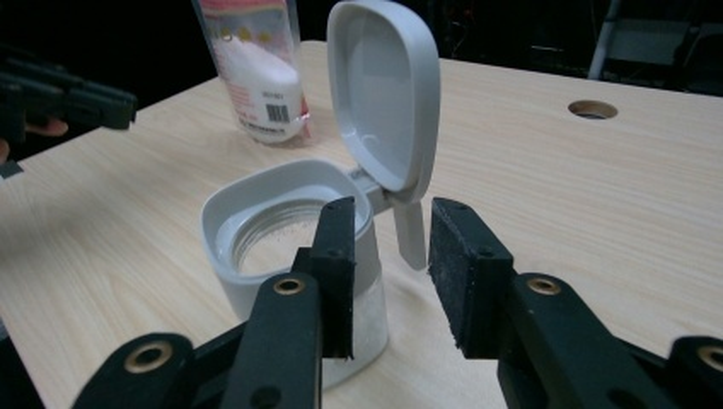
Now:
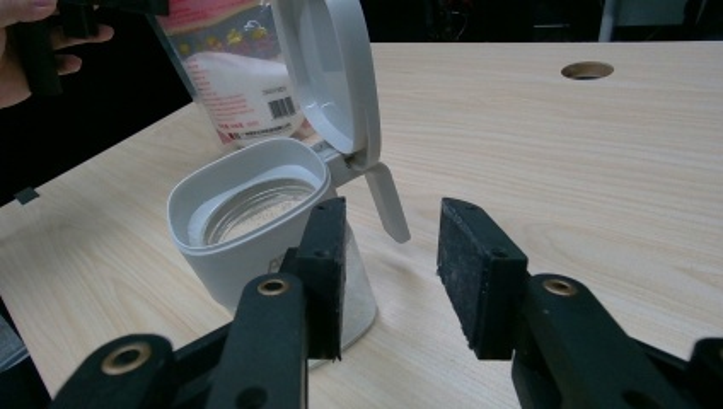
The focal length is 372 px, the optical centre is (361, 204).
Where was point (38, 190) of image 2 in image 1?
[22, 164]
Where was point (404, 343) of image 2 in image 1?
[415, 371]
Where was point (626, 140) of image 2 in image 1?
[629, 186]
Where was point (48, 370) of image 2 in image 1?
[37, 367]
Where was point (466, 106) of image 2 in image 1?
[476, 130]
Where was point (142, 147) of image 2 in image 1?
[138, 131]
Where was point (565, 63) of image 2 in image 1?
[572, 99]
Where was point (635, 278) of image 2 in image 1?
[636, 326]
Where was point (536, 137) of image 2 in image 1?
[544, 171]
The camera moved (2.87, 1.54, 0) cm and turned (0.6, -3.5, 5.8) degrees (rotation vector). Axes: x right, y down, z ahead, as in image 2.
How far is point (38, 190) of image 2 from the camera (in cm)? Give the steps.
Same point in image 1: (22, 164)
Lens distortion: small
Without the rotation = (22, 164) rotated by (-0.6, 3.5, -5.8) degrees = (60, 201)
Disparity in x = 60 - 38 = 22 px
Pixels from centre = 60 - 361 = -301 px
Depth = (focal length * move right - pixels from centre * move ahead) / disparity = (372 * 2.87 - (-301) * 0) / 22 = (1067.64 - 0) / 22 = 1067.64 / 22 = 48.5 cm
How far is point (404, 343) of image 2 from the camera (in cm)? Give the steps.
Same point in image 1: (415, 371)
Lens distortion: small
Without the rotation = (415, 371) rotated by (-0.6, 3.5, -5.8) degrees = (456, 370)
Disparity in x = 456 - 404 = 52 px
Pixels from centre = 456 - 361 = 95 px
Depth = (focal length * move right - pixels from centre * move ahead) / disparity = (372 * 2.87 - 95 * 0) / 52 = (1067.64 - 0) / 52 = 1067.64 / 52 = 20.5 cm
